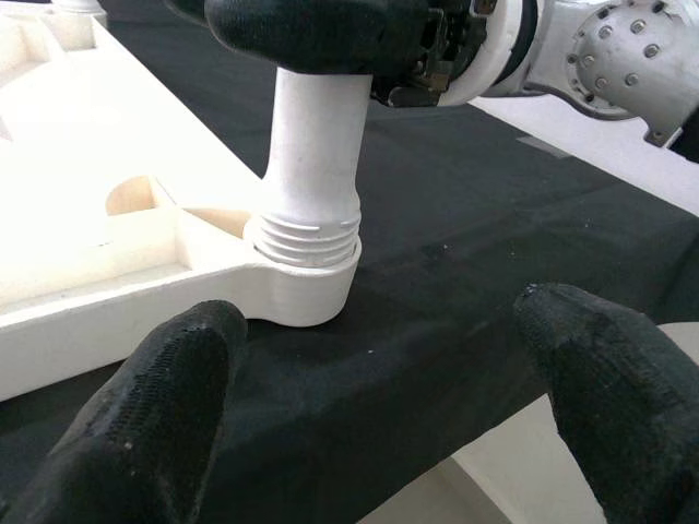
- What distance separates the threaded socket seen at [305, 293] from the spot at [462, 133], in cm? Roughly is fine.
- 38 cm
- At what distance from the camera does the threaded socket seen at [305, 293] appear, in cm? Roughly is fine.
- 21 cm
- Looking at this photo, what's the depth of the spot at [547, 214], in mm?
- 389 mm
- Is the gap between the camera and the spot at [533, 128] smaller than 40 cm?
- Nope
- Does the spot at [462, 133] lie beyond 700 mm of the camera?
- Nope
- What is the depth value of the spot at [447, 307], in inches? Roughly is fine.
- 10 in
